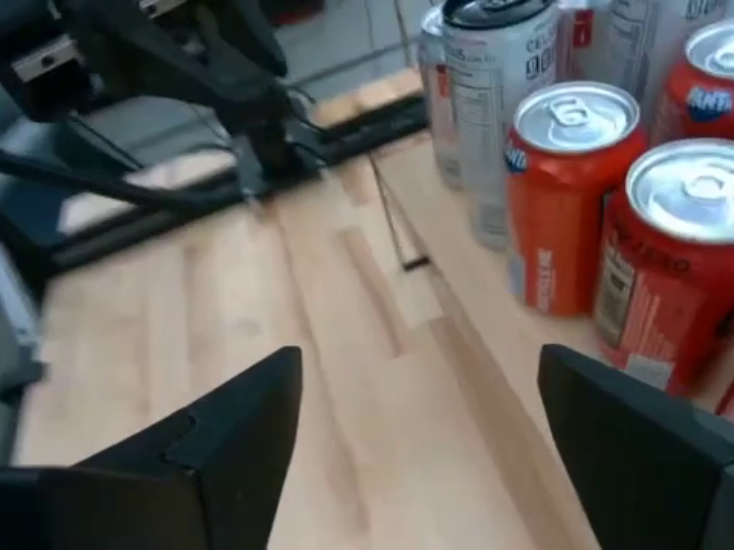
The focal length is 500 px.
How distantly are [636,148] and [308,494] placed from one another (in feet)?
1.17

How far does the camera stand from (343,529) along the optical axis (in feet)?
1.29

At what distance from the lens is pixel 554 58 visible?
0.822ft

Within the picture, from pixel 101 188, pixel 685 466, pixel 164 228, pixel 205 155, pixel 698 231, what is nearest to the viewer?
pixel 685 466

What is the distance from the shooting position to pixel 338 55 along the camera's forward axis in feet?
8.10

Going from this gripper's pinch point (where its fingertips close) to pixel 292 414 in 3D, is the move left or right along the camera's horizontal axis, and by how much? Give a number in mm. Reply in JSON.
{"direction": "left", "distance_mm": 28}

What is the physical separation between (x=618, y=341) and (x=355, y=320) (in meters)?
0.33

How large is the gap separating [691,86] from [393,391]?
33.0 cm

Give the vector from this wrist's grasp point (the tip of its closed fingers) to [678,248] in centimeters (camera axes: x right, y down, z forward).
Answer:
(9.7, -2.9, 6.4)

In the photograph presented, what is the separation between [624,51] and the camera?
27.5 centimetres

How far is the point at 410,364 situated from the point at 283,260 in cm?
22.4

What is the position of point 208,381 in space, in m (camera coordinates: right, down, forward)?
(-0.165, 0.111, 0.523)

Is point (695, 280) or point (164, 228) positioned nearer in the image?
point (695, 280)

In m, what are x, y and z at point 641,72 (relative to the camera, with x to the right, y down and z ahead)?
(0.154, -0.114, 0.274)

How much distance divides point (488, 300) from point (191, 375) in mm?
350

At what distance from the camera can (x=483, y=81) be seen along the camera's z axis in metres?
0.25

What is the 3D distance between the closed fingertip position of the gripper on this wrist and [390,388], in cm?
36.6

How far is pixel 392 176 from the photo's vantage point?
16.91 inches

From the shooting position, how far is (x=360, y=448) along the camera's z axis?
433 mm

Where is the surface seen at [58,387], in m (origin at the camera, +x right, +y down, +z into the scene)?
(-0.349, 0.127, 0.571)

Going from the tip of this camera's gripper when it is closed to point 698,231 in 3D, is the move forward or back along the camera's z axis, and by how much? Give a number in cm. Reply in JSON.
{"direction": "forward", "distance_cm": 6.0}

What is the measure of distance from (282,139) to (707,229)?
1.903 ft

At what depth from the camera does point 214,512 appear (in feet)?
0.21

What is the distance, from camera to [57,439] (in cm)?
52.3

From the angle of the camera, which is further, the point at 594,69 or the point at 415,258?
the point at 415,258

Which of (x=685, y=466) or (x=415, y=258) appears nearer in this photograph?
(x=685, y=466)

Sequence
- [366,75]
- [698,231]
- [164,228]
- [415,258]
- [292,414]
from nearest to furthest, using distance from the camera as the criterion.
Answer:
[292,414] < [698,231] < [415,258] < [164,228] < [366,75]
